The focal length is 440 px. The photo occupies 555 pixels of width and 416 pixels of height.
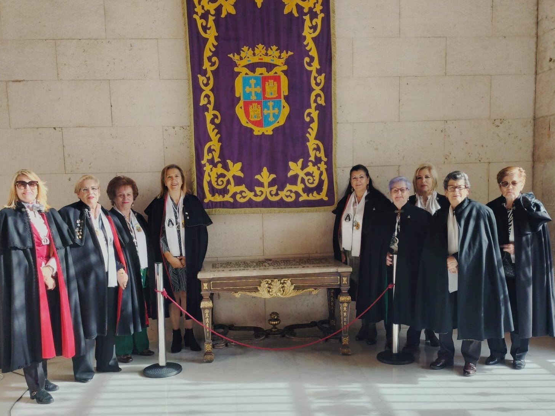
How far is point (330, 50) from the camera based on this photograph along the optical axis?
439 cm

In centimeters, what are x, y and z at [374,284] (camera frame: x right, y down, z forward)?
(86, 67, 393)

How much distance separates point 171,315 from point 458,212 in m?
2.64

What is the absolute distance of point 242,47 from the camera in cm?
431

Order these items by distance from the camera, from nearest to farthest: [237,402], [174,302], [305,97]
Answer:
[237,402] → [174,302] → [305,97]

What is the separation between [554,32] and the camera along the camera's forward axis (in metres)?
4.28

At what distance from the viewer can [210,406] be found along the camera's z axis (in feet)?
10.1

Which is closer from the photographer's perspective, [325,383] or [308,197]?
[325,383]

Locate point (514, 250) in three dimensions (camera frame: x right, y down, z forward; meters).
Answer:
(1.90, 0.34, 3.57)

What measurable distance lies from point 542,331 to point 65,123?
15.1 ft

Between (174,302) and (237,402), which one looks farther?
(174,302)

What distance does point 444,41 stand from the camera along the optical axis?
4.50 meters

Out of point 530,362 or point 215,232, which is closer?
point 530,362

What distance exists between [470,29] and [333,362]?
354 centimetres

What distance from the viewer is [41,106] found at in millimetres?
4241

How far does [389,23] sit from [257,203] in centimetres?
223

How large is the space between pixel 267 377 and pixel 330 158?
2.16 m

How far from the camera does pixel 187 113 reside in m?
4.37

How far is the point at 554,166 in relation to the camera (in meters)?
4.33

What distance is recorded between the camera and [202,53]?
14.1 feet

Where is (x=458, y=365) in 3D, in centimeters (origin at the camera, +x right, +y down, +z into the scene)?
(150, 131, 370)

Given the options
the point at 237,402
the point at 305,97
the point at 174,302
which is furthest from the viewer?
the point at 305,97

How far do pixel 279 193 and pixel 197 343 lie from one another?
1637 millimetres
